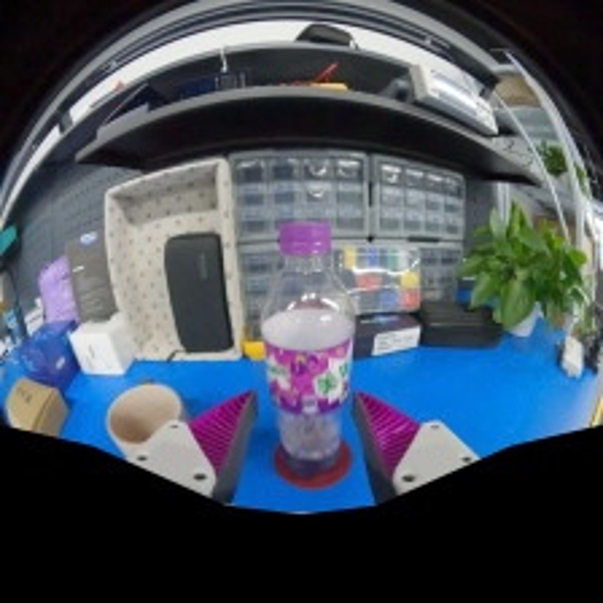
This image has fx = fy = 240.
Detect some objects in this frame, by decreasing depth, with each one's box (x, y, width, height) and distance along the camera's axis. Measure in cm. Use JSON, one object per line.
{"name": "clear plastic drawer cabinet", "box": [371, 156, 95, 84], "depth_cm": 44.3}
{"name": "clear plastic drawer cabinet", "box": [229, 151, 140, 91], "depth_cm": 41.4}
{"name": "black case", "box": [420, 302, 83, 45], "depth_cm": 38.4}
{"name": "black case", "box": [164, 234, 70, 119], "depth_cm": 34.7}
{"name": "beige mug", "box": [105, 382, 86, 76], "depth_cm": 19.8}
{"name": "red round coaster", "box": [275, 439, 78, 51], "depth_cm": 18.9}
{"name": "plastic bottle", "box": [261, 223, 94, 253], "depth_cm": 12.2}

